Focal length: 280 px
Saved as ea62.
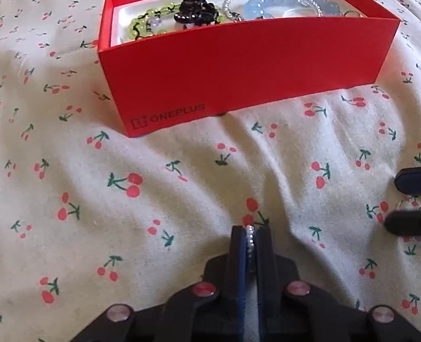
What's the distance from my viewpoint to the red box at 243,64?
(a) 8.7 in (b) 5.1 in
b
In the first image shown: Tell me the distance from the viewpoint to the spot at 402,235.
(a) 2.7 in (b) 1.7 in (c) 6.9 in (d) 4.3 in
d
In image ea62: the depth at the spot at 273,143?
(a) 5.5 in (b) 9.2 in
a
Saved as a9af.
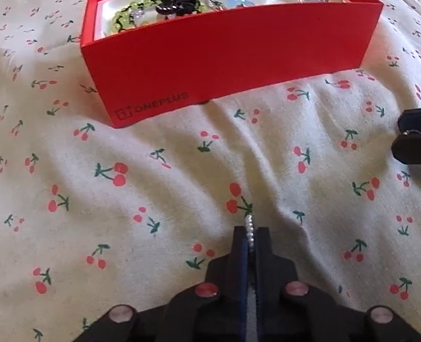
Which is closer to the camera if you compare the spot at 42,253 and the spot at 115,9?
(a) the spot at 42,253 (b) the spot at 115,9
a
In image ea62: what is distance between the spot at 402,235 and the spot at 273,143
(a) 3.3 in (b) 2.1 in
a
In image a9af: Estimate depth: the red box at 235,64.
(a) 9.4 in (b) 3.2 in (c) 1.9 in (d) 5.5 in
d
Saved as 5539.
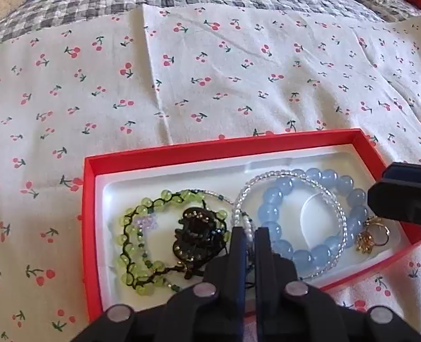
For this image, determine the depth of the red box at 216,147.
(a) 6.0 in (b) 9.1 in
a
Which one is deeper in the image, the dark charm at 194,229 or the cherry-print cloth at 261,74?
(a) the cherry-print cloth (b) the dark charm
a
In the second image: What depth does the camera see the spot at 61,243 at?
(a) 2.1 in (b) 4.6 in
b
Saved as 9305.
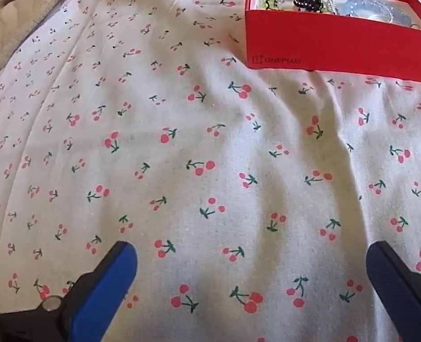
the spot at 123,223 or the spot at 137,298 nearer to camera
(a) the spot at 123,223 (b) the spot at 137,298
b
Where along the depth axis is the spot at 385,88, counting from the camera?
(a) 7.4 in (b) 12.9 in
a
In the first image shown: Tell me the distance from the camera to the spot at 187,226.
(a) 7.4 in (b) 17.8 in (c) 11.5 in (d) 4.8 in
d
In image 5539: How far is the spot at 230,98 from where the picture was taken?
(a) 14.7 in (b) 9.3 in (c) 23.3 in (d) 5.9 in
b
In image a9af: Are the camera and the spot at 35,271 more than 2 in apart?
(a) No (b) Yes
b
